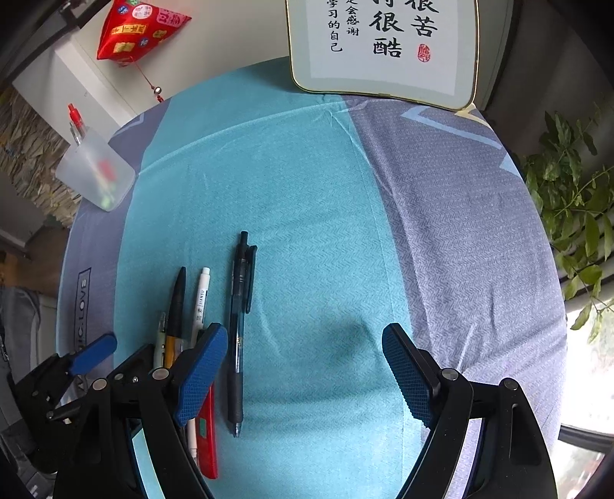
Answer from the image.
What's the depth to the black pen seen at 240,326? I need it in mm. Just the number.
143
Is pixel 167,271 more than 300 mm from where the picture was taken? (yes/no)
No
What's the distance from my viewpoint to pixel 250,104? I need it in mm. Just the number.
222
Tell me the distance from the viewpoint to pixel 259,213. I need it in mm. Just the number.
172
